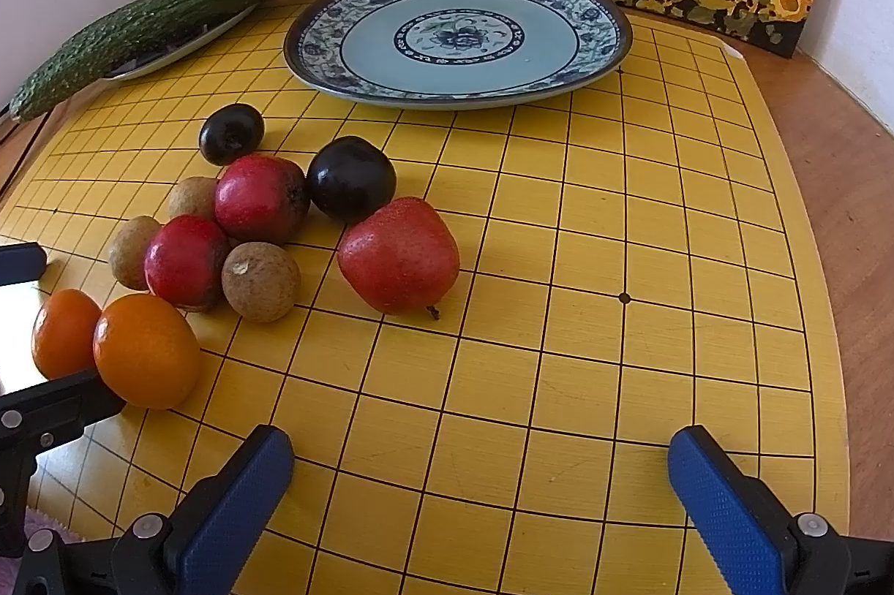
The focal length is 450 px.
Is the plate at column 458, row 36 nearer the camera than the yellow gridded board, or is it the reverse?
yellow gridded board
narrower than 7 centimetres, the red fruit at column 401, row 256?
Yes.
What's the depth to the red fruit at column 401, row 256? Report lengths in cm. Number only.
11.1
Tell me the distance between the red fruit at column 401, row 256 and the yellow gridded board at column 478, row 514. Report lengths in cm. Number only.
6.8
